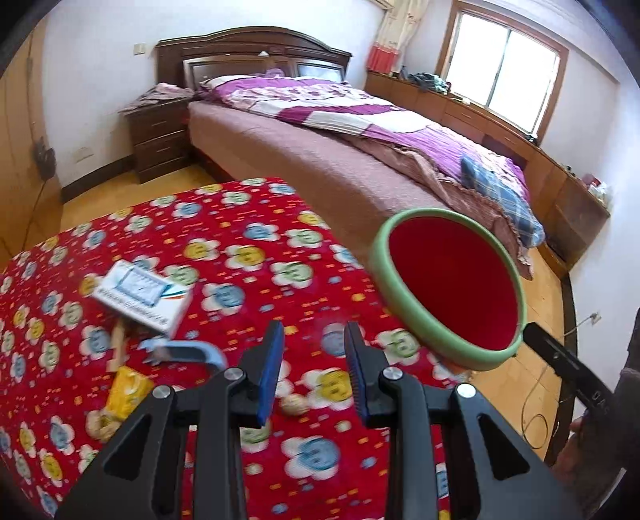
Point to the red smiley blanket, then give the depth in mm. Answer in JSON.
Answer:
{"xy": [240, 256], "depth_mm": 253}

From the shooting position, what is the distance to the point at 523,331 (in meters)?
0.22

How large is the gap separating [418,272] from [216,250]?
32.1 cm

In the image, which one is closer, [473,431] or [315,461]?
[473,431]

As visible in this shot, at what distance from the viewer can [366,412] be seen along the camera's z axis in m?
0.06

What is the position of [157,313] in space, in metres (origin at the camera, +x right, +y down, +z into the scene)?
(-0.132, 0.040, 0.169)

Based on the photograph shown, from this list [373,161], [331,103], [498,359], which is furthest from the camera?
[331,103]

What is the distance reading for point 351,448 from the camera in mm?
141

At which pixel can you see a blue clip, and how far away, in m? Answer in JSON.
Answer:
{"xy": [188, 354], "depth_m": 0.162}

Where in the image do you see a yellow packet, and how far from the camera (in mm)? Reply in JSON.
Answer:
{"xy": [128, 389], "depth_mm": 123}

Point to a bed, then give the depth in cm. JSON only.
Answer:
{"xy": [320, 160], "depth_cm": 74.9}

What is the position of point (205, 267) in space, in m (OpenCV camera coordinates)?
(-0.116, 0.003, 0.236)

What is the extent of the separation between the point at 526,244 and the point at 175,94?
192.2 cm

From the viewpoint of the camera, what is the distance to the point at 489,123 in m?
1.84

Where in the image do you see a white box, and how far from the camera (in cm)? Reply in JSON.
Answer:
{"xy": [140, 295], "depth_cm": 17.2}

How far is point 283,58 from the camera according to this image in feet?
5.25

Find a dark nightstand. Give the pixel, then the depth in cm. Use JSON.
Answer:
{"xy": [160, 135], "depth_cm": 117.1}

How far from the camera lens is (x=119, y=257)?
220 mm

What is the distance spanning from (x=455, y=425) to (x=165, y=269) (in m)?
0.27

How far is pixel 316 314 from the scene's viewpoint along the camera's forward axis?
218 mm

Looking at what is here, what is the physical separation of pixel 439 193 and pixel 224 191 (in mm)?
589

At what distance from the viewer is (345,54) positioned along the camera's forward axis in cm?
201.3
